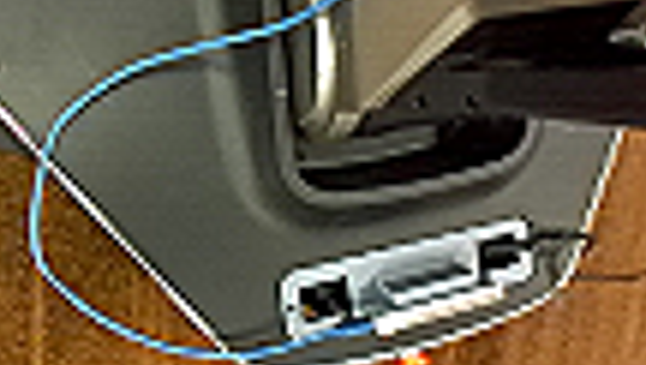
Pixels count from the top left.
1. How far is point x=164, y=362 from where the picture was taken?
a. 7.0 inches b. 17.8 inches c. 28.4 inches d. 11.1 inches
c
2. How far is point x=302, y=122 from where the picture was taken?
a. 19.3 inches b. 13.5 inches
b
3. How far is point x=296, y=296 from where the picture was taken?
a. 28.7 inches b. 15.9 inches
b
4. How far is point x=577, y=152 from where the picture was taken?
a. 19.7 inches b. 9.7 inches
a
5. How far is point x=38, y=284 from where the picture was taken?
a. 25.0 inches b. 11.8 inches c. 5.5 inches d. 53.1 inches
a
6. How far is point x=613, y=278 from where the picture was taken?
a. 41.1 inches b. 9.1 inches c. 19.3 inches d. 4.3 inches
a
